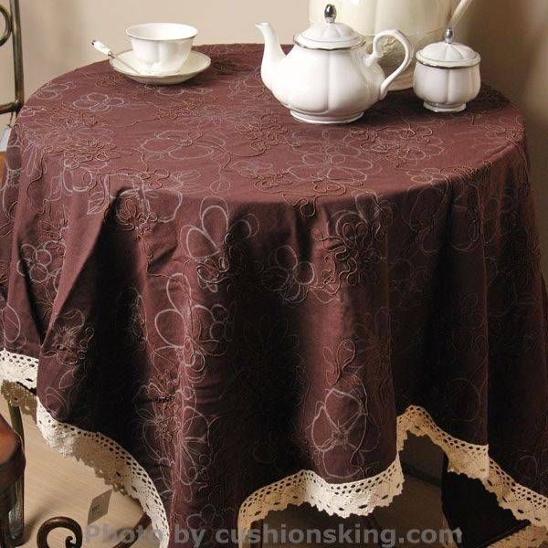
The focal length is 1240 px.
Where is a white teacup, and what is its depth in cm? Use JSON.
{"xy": [162, 45], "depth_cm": 198.8}
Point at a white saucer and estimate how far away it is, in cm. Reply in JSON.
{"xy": [161, 79], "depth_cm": 199.0}
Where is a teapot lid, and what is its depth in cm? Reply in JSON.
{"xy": [330, 34], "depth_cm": 175.7}
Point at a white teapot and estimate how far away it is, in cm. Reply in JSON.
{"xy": [328, 71], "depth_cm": 176.3}
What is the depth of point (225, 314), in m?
1.573
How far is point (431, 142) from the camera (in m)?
1.768
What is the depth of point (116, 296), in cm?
167.1
